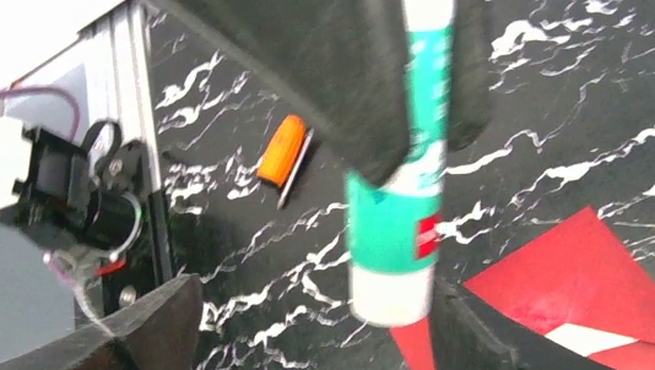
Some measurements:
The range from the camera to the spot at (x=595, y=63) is 15.5 inches.
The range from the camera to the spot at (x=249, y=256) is 18.4 inches.
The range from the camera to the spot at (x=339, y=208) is 17.6 inches.
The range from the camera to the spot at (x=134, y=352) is 3.8 inches.
